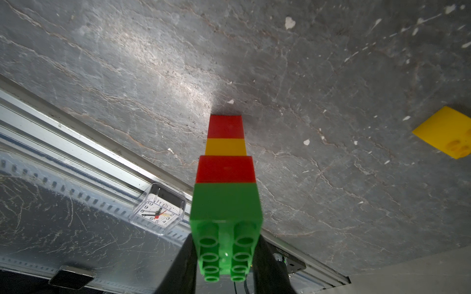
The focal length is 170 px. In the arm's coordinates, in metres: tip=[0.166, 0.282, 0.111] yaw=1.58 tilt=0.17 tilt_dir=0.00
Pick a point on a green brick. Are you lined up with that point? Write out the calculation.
Green brick: pixel (226, 217)
Spot straight below the gripper: (228, 135)
Error right in the image ≈ -0.001 m
Error up in the image ≈ 0.032 m (as if seen from straight overhead; perspective puts the point's pixel below the landing spot)
Image right, in the arm's axes = (cos(yaw), sin(yaw)) = (cos(1.58), sin(1.58)) = (-0.009, 1.000)
Image up, in the arm's axes = (-sin(yaw), cos(yaw)) = (-1.000, -0.009)
Move = error right * image right + error up * image up = -0.001 * (-0.009, 1.000) + 0.032 * (-1.000, -0.009) = (-0.032, -0.001) m
Target = tip + move = (0.166, 0.282) + (-0.032, -0.001) = (0.134, 0.281) m
Length of the move = sqrt((-0.032)^2 + (-0.001)^2) = 0.032 m
Lined up (within 0.02 m)? 0.032 >= 0.02, so no
